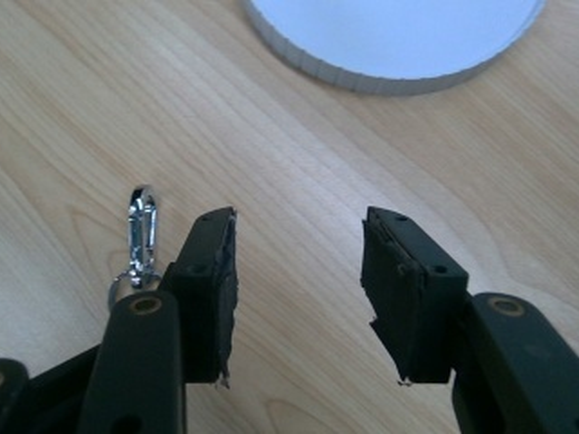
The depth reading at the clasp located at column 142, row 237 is 17 cm.
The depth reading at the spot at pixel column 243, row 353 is 18 cm.
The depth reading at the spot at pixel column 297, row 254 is 19 cm.
